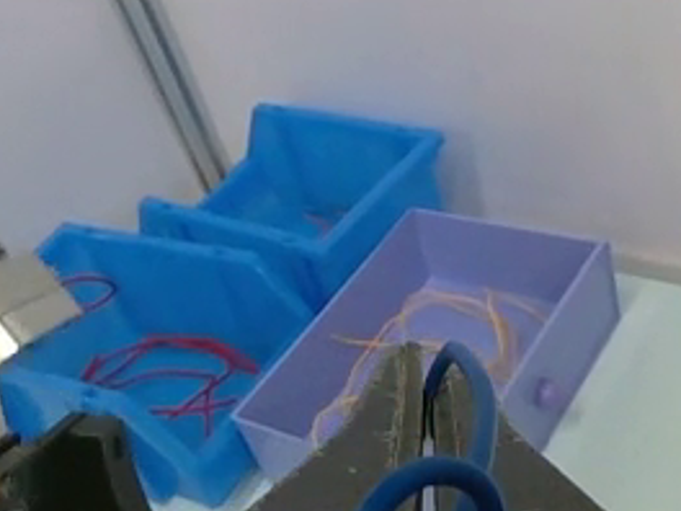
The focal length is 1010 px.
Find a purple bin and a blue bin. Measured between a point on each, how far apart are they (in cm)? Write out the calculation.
Purple bin: at (524, 295), depth: about 76.5 cm
Blue bin: at (148, 290), depth: about 79.8 cm
Difference in the image plane: about 29.5 cm
Depth difference = 79.8 - 76.5 = 3.3 cm
Distance = sqrt(difference in the image plane^2 + depth difference^2) = sqrt(29.5^2 + 3.3^2) = 29.7 cm
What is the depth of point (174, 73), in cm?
96.1
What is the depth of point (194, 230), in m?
0.779
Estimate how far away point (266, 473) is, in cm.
67.6
